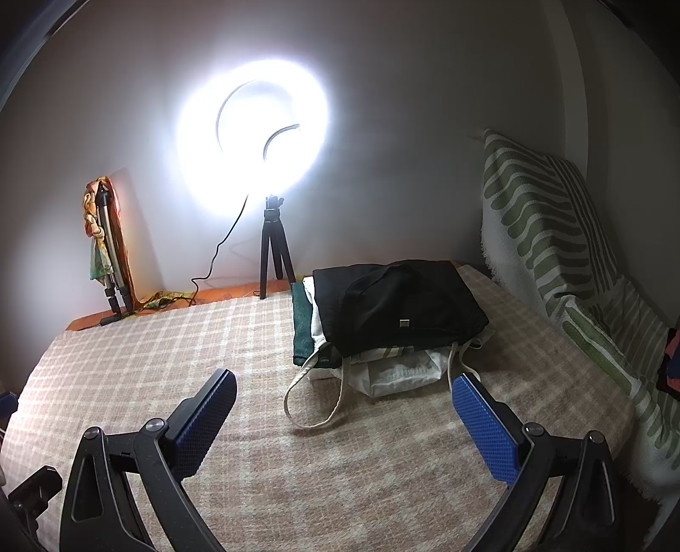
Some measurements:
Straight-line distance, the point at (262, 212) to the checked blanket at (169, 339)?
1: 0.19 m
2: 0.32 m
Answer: 2: 0.32 m
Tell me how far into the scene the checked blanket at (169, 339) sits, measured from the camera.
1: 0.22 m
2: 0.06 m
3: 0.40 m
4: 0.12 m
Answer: 3: 0.40 m
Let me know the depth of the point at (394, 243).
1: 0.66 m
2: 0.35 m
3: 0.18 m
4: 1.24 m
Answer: 1: 0.66 m
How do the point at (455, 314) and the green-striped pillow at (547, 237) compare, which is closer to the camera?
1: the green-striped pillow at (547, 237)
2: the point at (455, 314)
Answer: 2: the point at (455, 314)
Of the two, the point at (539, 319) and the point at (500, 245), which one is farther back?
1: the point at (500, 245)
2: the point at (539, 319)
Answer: 1: the point at (500, 245)
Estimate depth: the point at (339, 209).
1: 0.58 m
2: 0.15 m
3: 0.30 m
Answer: 1: 0.58 m
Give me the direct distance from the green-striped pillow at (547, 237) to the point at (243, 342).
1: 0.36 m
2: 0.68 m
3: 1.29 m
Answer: 2: 0.68 m
